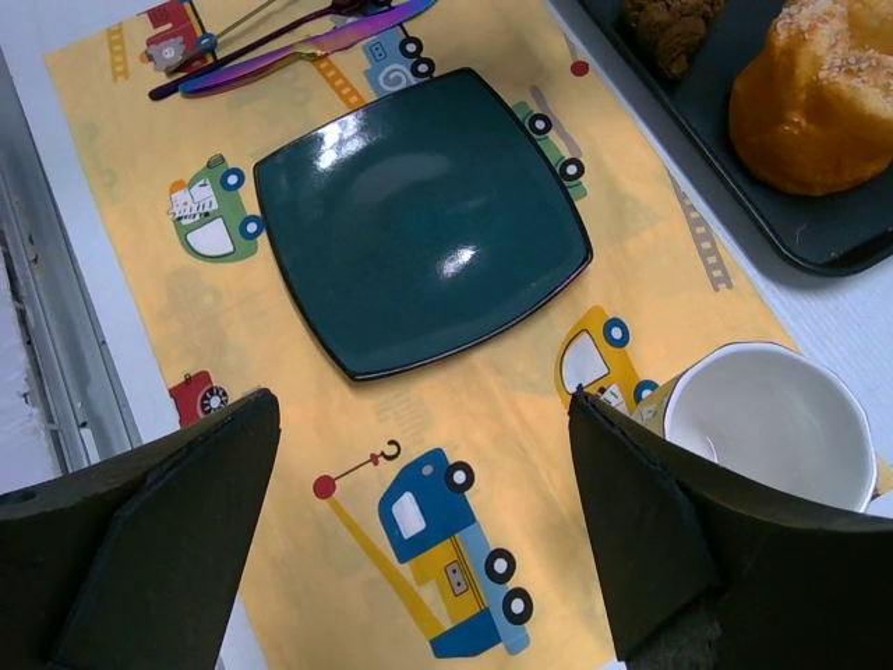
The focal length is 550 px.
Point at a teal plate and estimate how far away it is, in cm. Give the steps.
Pixel: (423, 224)
Edge pixels: (290, 290), (547, 161)
Size in the image = √((547 − 290)² + (290 − 161)²) = 288 px
Real size ≈ 18.5 cm
Depth = focal length × real size / size in the image = 550 × 18.5 / 288 = 35.3 cm
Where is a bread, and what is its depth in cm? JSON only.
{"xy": [811, 108], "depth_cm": 30.9}
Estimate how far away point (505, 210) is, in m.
0.349
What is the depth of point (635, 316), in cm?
34.3
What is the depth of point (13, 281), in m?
0.378
